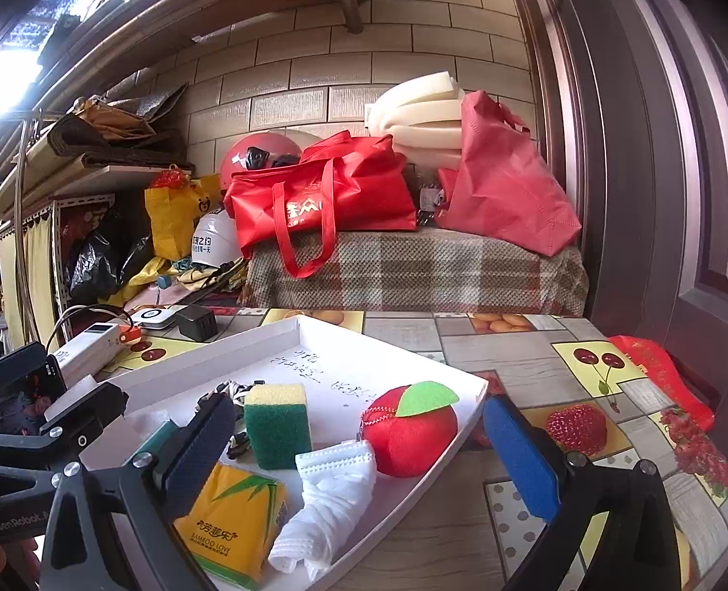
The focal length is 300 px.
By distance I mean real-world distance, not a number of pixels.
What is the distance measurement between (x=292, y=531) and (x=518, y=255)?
0.553 m

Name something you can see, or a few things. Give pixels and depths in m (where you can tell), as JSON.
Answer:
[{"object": "white glove", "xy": [331, 498], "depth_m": 0.130}, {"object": "green-and-yellow sponge", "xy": [278, 424], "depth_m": 0.171}, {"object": "red plush apple", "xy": [411, 431], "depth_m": 0.165}, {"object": "table", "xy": [507, 349], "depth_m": 0.354}, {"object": "shallow white tray", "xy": [464, 392]}, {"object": "yellow tissue pack", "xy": [235, 527], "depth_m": 0.108}]

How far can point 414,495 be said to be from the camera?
13.8 centimetres

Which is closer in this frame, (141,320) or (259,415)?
(259,415)

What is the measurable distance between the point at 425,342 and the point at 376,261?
24.6 centimetres

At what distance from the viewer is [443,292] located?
579 mm

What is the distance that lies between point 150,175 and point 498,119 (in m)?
0.953

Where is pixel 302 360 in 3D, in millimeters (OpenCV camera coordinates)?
(-72, 76, 339)

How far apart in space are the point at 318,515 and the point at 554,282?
56.8cm

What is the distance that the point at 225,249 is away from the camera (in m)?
0.717

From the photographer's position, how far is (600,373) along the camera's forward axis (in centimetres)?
27.8

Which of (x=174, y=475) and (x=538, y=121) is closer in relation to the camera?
(x=174, y=475)

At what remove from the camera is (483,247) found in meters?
0.530

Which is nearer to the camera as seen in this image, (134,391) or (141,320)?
(134,391)

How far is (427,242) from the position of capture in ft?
1.839

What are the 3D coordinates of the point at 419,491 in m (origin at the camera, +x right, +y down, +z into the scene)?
(0.033, 0.113, 0.144)

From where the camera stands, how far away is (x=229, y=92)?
0.819 metres

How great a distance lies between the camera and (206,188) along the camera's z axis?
0.783 m
